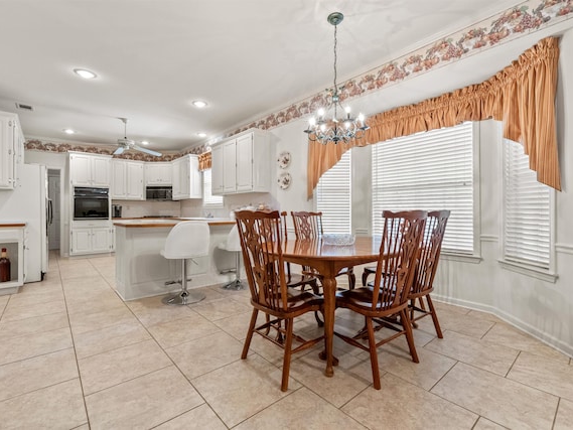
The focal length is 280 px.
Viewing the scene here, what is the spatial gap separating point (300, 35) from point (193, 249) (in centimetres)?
240

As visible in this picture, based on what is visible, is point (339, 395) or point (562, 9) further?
point (562, 9)

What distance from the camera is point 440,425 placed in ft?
4.49

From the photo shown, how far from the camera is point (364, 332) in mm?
1987

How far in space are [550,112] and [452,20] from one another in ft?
3.78

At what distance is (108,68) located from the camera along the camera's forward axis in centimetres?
331

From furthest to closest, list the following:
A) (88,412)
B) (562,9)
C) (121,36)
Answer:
(121,36), (562,9), (88,412)

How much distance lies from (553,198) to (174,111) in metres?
4.92

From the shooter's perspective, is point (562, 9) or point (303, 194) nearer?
point (562, 9)

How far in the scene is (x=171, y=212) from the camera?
7.84m

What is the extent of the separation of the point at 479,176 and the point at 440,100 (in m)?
0.91

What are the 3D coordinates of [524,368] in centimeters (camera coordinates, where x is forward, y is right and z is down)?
(187, 158, 101)

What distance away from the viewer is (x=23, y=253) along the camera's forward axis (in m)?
3.64

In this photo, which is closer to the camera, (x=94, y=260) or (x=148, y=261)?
(x=148, y=261)

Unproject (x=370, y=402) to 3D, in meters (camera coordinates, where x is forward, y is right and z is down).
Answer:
(1.54, 0.46, 1.02)

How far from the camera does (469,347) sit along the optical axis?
2145 mm

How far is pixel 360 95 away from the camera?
336cm

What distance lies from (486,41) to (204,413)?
3415 millimetres

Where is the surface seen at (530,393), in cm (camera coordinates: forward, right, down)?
(161, 139, 102)

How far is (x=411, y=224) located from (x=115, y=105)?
4.70 m

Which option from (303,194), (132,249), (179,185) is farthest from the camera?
(179,185)

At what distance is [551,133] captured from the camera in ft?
6.88

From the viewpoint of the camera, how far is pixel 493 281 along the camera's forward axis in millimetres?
2823
